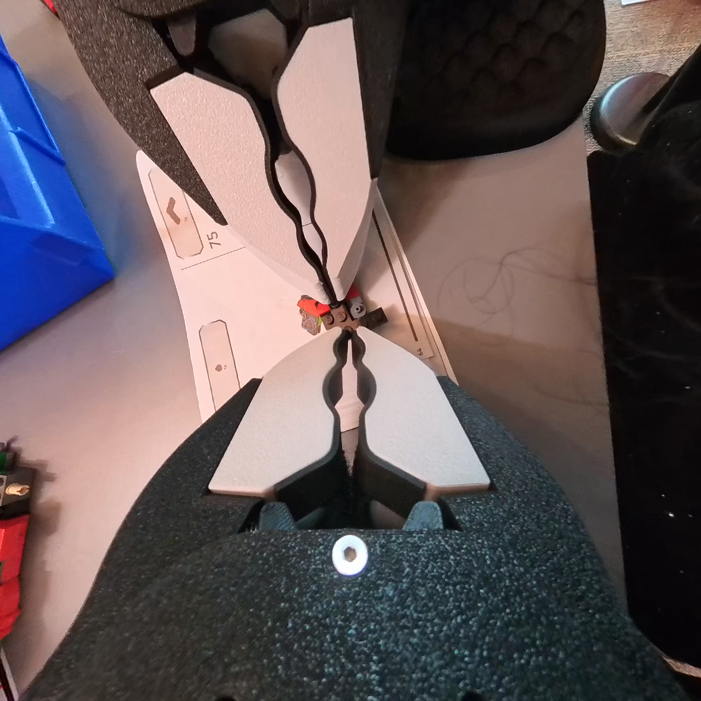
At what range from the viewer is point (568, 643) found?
0.040m

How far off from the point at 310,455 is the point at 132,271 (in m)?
0.185

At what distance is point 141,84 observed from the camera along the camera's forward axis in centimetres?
8.6

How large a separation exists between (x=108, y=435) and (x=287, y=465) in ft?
0.546

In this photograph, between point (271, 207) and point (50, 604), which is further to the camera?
point (50, 604)

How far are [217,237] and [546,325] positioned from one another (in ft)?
0.625

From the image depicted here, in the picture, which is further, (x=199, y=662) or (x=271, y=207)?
(x=271, y=207)

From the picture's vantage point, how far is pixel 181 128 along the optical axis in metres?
0.093

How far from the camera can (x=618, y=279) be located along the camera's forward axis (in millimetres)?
145

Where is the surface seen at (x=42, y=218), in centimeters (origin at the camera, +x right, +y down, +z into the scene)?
(-14.0, -6.0, 13.3)

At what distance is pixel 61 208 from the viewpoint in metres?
0.145

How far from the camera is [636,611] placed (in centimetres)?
13.2

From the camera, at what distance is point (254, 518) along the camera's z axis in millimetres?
60

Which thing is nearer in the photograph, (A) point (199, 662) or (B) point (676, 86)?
(A) point (199, 662)

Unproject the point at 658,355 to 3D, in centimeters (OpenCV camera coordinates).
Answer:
(13.9, 0.2, 13.3)

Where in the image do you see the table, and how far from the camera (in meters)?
(493, 303), 0.153 meters

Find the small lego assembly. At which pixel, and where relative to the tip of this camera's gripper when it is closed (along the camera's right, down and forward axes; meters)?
[343,317], offset (-0.003, -0.009, 0.008)

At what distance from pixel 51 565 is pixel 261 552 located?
21.4 centimetres

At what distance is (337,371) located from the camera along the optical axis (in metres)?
0.100

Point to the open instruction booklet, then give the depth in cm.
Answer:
[242, 295], 17.2 cm
